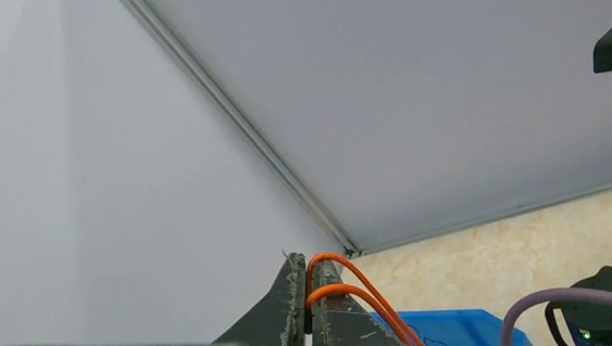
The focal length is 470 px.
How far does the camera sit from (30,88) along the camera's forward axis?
29.18 inches

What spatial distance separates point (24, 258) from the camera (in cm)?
65.1

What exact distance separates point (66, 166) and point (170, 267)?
0.236 metres

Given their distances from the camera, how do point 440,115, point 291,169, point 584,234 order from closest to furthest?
point 584,234 → point 440,115 → point 291,169

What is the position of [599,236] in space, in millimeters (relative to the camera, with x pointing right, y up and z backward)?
(473, -104, -742)

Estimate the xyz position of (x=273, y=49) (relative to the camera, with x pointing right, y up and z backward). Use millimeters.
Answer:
(-63, 236, -922)

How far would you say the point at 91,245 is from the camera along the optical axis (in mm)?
729

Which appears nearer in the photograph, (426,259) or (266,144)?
(426,259)

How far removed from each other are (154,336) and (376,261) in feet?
1.698

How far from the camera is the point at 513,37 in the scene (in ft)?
2.509

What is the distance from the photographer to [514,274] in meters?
0.791

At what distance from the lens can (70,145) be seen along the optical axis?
0.757m

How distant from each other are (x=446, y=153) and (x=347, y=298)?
0.878 m

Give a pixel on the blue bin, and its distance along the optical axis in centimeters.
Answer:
(461, 330), 67.4 centimeters

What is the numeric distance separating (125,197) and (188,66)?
33.2 cm

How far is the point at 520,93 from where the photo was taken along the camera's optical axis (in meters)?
0.819

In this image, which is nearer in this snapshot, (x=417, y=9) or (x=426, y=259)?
(x=417, y=9)

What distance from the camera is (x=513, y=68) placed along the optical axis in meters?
0.796
